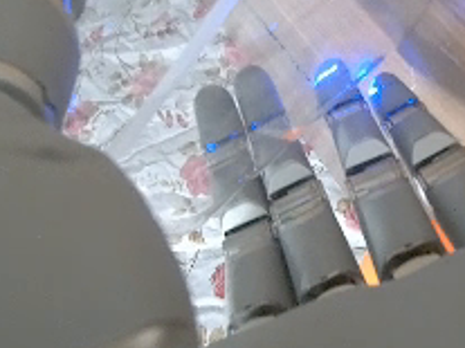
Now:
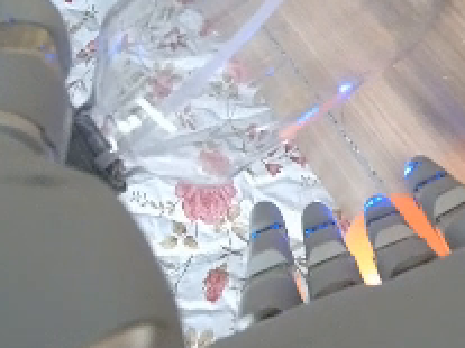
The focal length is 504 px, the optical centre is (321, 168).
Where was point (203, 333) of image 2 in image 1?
[213, 331]
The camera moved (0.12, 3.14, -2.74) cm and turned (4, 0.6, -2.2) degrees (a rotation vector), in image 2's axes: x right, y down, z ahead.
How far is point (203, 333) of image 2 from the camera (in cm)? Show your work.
Match in image 1: (213, 331)
Lens distortion: small, but non-square pixels can throw off triangulation
Depth: about 62.2 cm
